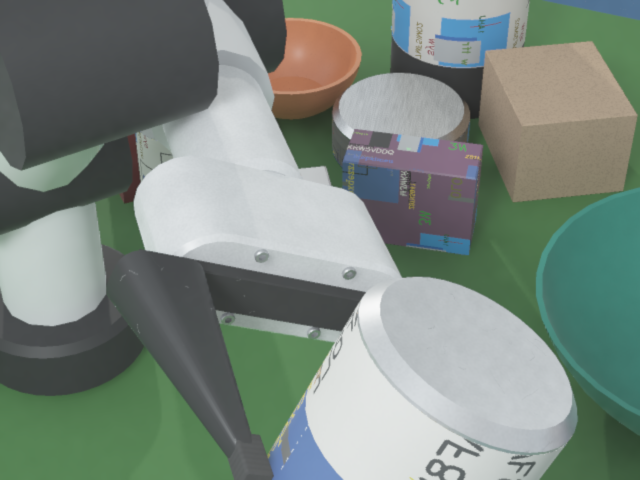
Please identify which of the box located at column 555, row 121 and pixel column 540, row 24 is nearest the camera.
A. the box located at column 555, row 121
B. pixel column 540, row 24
A.
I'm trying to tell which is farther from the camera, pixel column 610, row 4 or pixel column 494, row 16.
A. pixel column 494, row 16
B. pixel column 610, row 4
B.
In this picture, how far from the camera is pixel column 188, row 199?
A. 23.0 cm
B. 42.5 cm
B.
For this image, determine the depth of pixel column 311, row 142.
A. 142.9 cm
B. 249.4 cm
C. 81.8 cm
C.
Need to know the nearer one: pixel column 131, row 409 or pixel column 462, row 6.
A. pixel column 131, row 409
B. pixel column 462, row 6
A.
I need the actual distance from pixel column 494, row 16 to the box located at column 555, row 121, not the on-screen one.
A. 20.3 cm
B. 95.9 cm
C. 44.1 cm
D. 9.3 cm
D.
